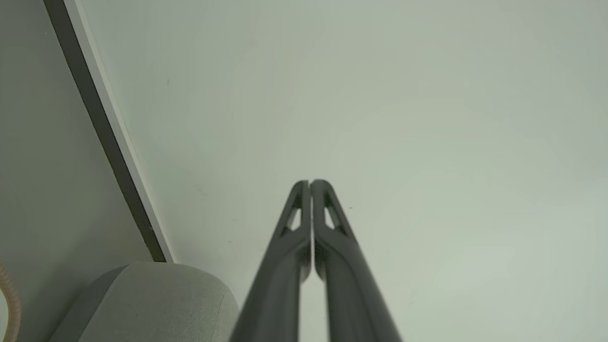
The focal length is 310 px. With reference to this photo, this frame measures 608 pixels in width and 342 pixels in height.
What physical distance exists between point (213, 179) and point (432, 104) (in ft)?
1.80

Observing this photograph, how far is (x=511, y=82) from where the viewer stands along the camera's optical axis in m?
0.60

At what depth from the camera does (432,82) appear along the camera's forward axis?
2.012 ft

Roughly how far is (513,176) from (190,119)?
2.559 feet

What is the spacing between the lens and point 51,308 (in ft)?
1.94

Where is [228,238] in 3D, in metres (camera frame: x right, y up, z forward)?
(-0.221, -0.198, 0.902)

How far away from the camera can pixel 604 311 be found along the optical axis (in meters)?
1.06

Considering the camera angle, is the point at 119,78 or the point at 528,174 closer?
the point at 119,78

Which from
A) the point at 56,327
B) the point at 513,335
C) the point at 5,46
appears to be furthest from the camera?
the point at 513,335

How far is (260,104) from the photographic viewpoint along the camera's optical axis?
2.149ft

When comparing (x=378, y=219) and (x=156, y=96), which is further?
(x=378, y=219)

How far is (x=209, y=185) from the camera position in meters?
0.79

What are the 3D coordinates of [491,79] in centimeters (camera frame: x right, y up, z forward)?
(38.0, 18.4, 60.3)

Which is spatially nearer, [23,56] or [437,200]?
[23,56]

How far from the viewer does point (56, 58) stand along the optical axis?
0.58 m

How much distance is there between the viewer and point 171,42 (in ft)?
1.92

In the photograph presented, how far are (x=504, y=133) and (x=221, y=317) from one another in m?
0.72

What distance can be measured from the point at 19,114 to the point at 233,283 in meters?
0.75

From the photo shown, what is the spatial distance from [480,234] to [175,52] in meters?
0.90

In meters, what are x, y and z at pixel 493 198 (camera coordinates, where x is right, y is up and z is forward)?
(0.488, -0.070, 0.777)

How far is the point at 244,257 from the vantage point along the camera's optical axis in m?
0.95

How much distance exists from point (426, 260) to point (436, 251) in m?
0.04

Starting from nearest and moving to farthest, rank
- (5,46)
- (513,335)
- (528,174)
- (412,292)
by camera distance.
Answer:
(5,46) → (528,174) → (412,292) → (513,335)
